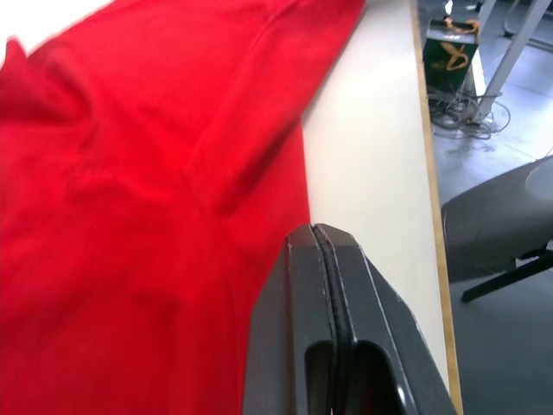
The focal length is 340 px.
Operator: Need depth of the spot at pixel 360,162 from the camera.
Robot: Its depth is about 19.2 centimeters.
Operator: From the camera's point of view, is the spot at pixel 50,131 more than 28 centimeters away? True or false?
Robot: false
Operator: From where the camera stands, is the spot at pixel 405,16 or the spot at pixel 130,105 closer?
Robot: The spot at pixel 130,105 is closer to the camera.
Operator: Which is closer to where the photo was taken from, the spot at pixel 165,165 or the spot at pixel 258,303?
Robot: I'd say the spot at pixel 258,303.
